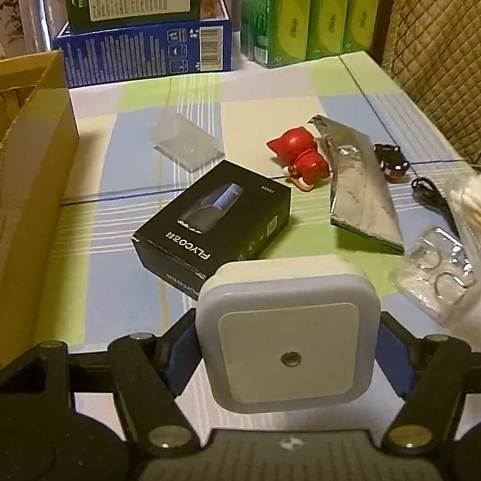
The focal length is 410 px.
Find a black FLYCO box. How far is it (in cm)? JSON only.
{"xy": [213, 227], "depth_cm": 33.5}
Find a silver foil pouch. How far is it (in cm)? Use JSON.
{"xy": [360, 188], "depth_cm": 39.0}
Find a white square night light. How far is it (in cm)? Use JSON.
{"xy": [287, 330], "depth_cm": 13.0}
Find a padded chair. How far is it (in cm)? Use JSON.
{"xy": [455, 47], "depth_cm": 84.0}
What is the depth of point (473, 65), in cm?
87.9
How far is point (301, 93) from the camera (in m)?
0.601
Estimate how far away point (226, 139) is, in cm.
50.4
